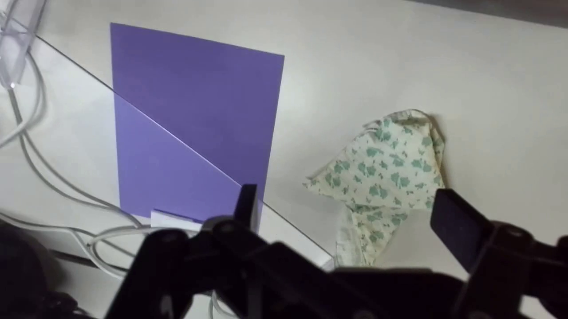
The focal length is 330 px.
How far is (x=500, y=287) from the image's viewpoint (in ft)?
0.266

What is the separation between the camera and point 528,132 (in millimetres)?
447

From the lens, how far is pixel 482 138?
0.459 meters

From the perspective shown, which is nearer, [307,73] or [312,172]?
[307,73]

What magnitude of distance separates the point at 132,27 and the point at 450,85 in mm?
453

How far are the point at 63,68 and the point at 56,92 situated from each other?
0.045 meters

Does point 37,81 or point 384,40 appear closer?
point 384,40

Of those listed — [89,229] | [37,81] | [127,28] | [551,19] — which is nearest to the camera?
[551,19]

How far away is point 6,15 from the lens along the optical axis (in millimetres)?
486

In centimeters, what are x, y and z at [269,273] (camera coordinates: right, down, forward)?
(-0.4, 3.0, 8.6)

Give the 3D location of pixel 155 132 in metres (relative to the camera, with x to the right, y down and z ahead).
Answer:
(-0.211, -0.047, 0.528)

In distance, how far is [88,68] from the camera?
0.503 meters

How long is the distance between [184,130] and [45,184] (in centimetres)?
30.7

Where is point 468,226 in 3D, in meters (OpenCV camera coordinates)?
(0.073, 0.026, 0.129)

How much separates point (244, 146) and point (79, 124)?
28.2 cm

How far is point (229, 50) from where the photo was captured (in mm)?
462

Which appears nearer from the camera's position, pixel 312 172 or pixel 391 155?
pixel 391 155

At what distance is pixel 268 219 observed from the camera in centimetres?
56.2

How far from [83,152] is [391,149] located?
0.509 metres

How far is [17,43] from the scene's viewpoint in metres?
0.499

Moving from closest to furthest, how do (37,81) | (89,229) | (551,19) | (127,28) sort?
(551,19), (127,28), (37,81), (89,229)

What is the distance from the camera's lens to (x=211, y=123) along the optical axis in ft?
1.666

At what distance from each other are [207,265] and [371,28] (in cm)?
40.1
